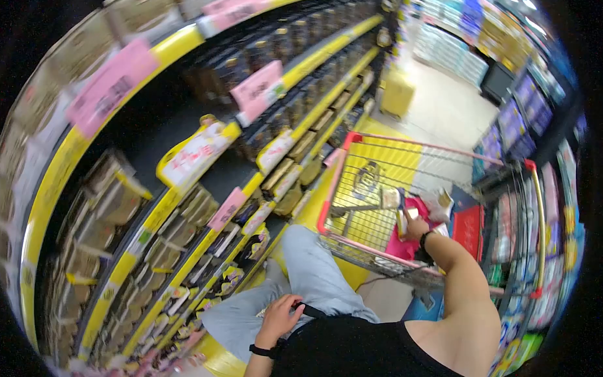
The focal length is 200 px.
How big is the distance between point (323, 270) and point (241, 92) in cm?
55.1

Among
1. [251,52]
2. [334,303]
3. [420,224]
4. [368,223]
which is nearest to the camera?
[251,52]

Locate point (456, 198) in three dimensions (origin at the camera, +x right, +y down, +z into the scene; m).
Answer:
(1.131, 0.091, 1.128)

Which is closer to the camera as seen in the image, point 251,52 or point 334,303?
point 251,52

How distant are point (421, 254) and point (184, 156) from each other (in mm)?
709

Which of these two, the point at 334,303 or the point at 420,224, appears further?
the point at 420,224

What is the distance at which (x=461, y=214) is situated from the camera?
615mm

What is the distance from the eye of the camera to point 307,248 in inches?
25.99

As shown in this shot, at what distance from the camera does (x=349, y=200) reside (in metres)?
0.800

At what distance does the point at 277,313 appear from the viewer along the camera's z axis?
1.399 ft

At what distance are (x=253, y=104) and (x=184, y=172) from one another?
226 mm

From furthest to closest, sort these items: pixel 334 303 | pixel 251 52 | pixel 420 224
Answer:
pixel 420 224 → pixel 334 303 → pixel 251 52

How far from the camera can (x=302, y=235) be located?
0.698 meters

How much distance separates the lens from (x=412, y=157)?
154.3 centimetres

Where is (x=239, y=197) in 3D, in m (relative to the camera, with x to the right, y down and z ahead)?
(-0.195, 0.029, 0.604)

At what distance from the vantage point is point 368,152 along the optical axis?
144.6cm

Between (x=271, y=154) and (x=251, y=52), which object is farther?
(x=271, y=154)

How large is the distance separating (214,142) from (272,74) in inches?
8.84

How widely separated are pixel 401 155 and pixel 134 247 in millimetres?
1729

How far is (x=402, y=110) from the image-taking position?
1425mm

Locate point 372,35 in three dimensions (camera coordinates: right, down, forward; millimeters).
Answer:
(425, -855, 833)

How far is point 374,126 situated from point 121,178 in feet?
5.276

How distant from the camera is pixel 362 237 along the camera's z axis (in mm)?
749
